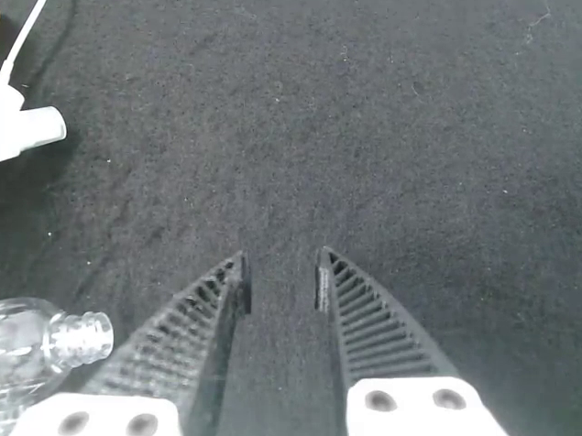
1. Estimate depth: pixel (x=107, y=199). Roughly is fine. Write numbers in words.
two hundred nine millimetres
2. How far is pixel (x=392, y=150) from where the picture was taken? Roughly is fine. Write numbers in words.
two hundred ten millimetres
3. How much distance separates the camera from pixel (x=69, y=202)? Roughly is fine. Write numbers in words.
two hundred nine millimetres
